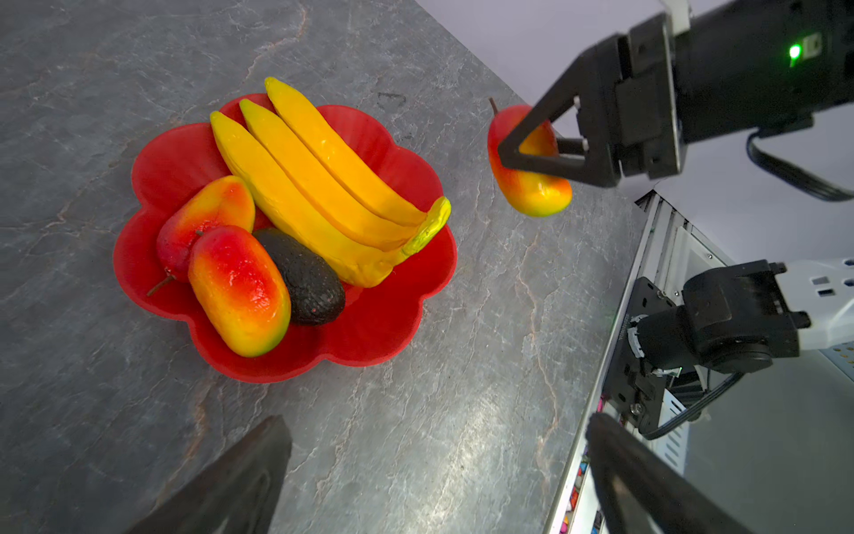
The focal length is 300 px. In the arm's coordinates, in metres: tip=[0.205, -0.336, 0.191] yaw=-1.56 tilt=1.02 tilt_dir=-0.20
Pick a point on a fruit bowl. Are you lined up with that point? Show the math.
Fruit bowl: at (153, 171)
Where the gripper would land if it went straight down: (354, 444)
Gap right in the image ~ -0.174 m
Gap up in the image ~ 0.166 m
Image right, in the arm's axes = (cos(yaw), sin(yaw)) = (cos(-1.56), sin(-1.56)) = (0.011, -1.000)
Image up, in the arm's axes = (-sin(yaw), cos(yaw)) = (1.000, 0.011)
Move = gap right * image right + gap up * image up = -0.174 * (0.011, -1.000) + 0.166 * (1.000, 0.011) = (0.164, 0.176) m
New position = tip + move = (0.205, -0.336) + (0.164, 0.176) = (0.369, -0.160) m
Length of the move = sqrt(0.164**2 + 0.176**2) = 0.241 m
Lined up (within 0.02 m)? 0.241 >= 0.02, so no
